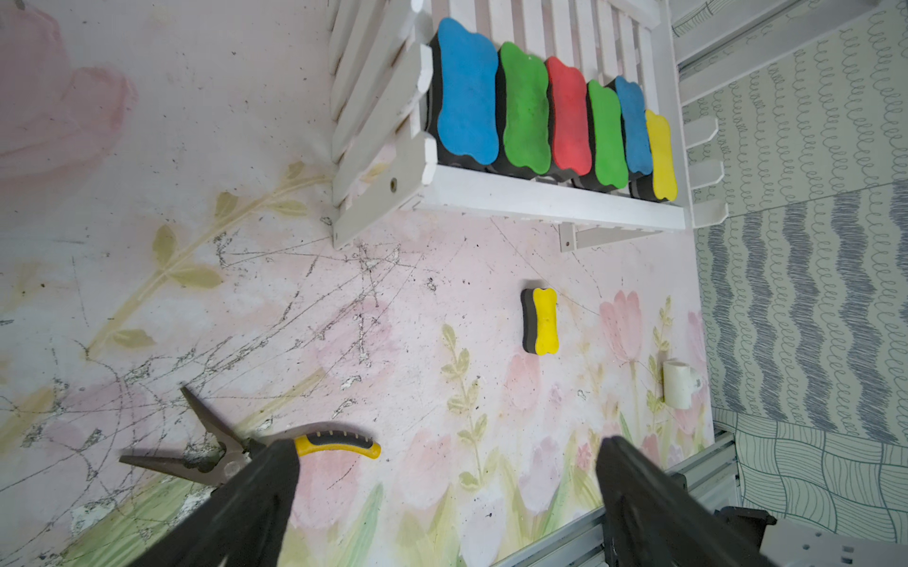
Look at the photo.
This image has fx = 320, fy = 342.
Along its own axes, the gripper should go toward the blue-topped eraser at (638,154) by 148 mm to the right and 56 mm up.
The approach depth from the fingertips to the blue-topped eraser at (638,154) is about 197 mm.
